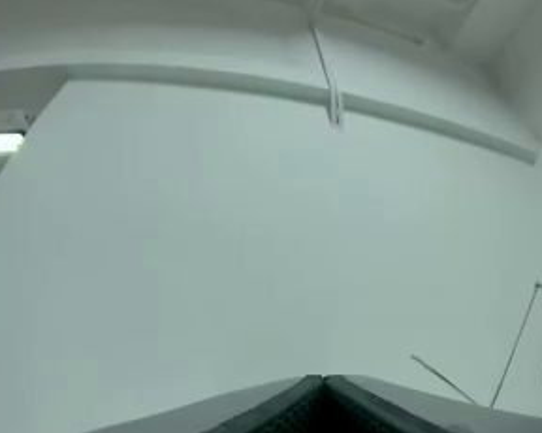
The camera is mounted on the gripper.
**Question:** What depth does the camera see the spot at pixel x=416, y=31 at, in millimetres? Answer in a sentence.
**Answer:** The distance from the camera to the spot at pixel x=416, y=31 is 1532 mm.

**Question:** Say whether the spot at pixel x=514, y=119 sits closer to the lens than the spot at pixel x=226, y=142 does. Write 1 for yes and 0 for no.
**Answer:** 0

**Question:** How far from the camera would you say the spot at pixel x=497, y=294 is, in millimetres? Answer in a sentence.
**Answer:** From where the picture was taken, the spot at pixel x=497, y=294 is about 658 mm away.

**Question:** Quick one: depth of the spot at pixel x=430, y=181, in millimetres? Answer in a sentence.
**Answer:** The z-distance from the camera to the spot at pixel x=430, y=181 is 876 mm.

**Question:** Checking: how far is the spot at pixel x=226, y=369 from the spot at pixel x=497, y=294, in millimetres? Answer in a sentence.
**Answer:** A straight line from the spot at pixel x=226, y=369 to the spot at pixel x=497, y=294 would be 770 mm long.

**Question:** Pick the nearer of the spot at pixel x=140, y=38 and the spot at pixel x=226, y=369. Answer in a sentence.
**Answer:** In this photo, of the spot at pixel x=140, y=38 and the spot at pixel x=226, y=369, the one closer to the camera is the spot at pixel x=226, y=369.

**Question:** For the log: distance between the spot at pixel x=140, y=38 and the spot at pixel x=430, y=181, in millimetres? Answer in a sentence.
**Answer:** The vector from the spot at pixel x=140, y=38 to the spot at pixel x=430, y=181 has a length of 1257 mm.

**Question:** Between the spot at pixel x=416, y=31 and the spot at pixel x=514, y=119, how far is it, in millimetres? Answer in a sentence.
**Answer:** The direct distance between the spot at pixel x=514, y=119 and the spot at pixel x=416, y=31 works out to 839 mm.

